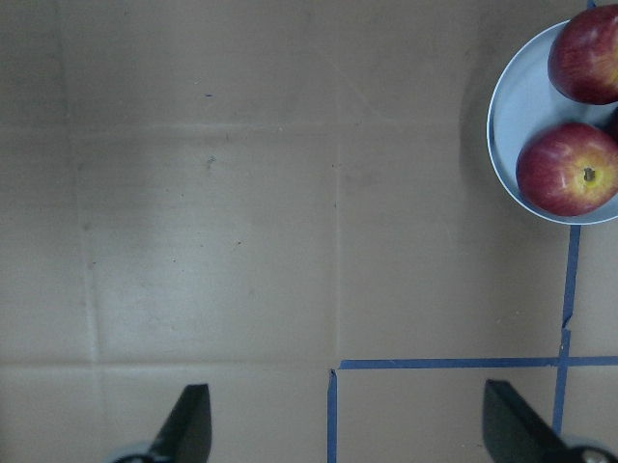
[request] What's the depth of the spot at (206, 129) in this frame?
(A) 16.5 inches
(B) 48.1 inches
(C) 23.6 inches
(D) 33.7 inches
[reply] A
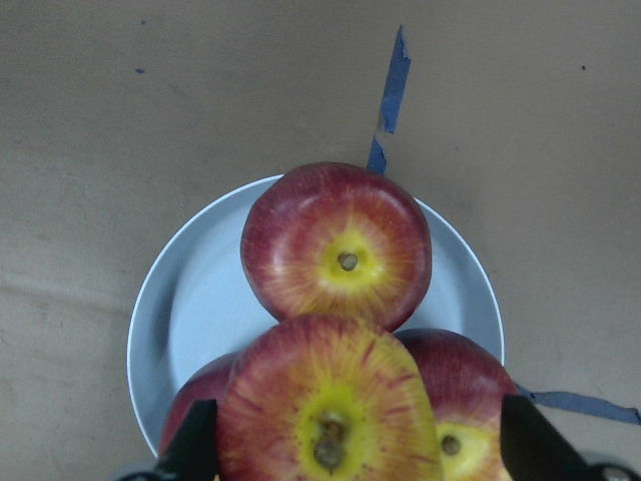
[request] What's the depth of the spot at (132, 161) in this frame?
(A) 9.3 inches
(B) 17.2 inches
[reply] A
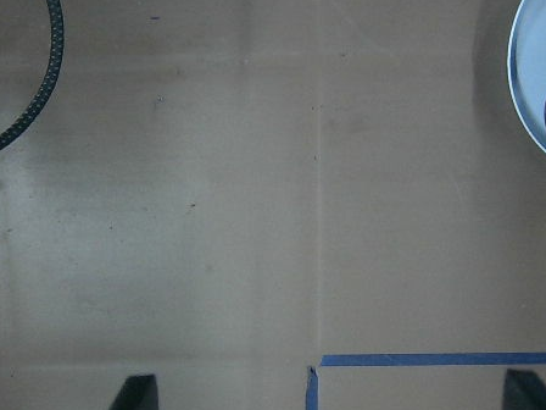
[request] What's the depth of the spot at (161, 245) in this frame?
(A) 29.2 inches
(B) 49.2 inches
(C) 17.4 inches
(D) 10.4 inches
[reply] C
